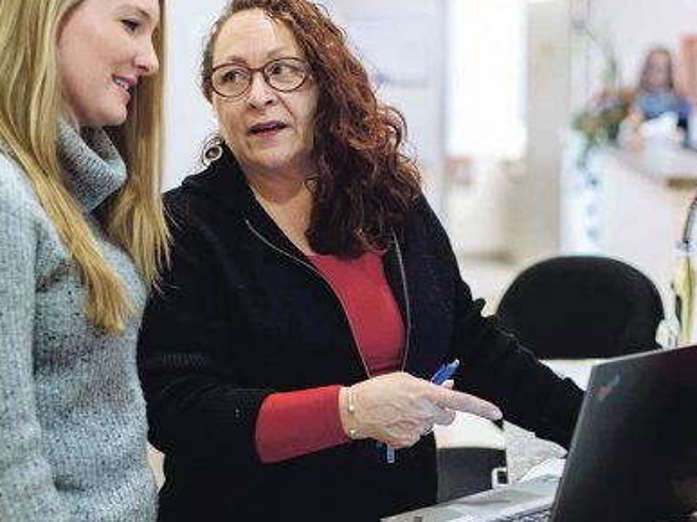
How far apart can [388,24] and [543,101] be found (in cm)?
140

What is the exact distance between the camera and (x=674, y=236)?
614 centimetres

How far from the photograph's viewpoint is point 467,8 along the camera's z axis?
12146 mm

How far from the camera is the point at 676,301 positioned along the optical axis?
2925 mm

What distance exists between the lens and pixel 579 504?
156cm

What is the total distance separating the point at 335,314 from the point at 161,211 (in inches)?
10.2

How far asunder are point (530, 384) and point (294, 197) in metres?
0.43

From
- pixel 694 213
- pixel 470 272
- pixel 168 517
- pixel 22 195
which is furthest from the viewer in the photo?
pixel 470 272

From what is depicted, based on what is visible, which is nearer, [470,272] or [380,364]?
[380,364]

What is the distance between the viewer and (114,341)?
155 cm

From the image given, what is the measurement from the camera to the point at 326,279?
5.96 feet

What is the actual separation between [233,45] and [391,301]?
38cm

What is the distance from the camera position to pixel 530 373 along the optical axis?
6.70ft

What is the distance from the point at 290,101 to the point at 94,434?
0.53m

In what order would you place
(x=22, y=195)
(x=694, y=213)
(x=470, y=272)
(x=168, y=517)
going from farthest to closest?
(x=470, y=272) > (x=694, y=213) > (x=168, y=517) > (x=22, y=195)

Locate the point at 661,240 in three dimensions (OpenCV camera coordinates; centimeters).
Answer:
(136, -9, 631)

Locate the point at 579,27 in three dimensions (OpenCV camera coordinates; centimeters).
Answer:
(181, -184, 1155)

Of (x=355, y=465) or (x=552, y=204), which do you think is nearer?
(x=355, y=465)

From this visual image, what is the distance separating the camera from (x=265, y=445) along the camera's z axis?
1.67 m

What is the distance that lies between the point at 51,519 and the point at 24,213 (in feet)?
0.98

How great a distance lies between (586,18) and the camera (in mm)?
11639

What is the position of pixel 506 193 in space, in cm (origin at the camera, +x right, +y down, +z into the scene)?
(127, -54, 1170)

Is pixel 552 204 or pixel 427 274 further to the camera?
pixel 552 204
